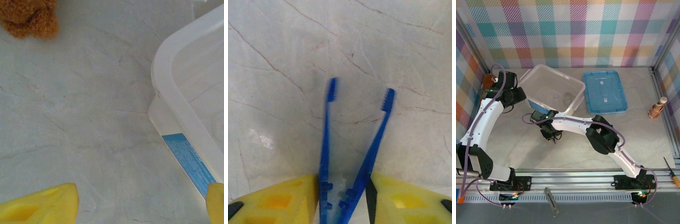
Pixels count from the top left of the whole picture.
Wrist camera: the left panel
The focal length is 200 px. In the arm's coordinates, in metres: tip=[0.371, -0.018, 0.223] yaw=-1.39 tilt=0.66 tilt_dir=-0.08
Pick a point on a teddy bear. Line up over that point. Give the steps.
Teddy bear: pixel (27, 17)
Spot straight below the gripper: (114, 168)
Error right in the picture ≈ -0.120 m
Error up in the picture ≈ 0.198 m
Picture right, in the arm's axes = (cos(yaw), sin(yaw)) = (cos(-1.39), sin(-1.39)) = (0.180, -0.984)
Picture up, in the arm's axes = (-sin(yaw), cos(yaw)) = (0.984, 0.180)
Move = error right × picture right + error up × picture up = -0.120 × (0.180, -0.984) + 0.198 × (0.984, 0.180) = (0.173, 0.154) m
Target = tip + move = (0.371, -0.018) + (0.173, 0.154) = (0.544, 0.136) m
Length of the move = √(0.173² + 0.154²) = 0.232 m
Lined up to begin with (within 0.02 m)? 0.232 ≥ 0.02, so no
